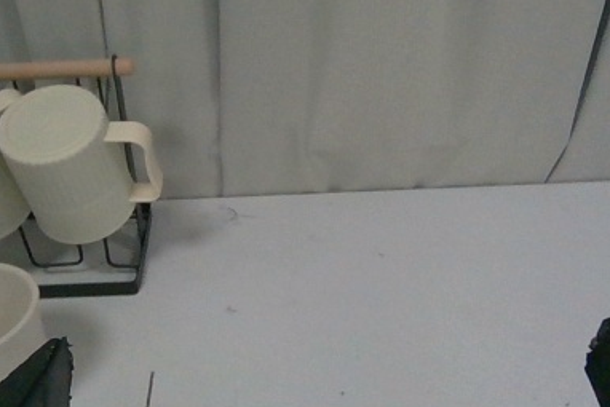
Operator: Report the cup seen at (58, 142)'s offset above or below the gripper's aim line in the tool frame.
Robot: down 11 centimeters
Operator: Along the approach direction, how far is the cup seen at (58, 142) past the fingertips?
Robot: approximately 31 centimeters
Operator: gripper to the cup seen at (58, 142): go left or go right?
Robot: left
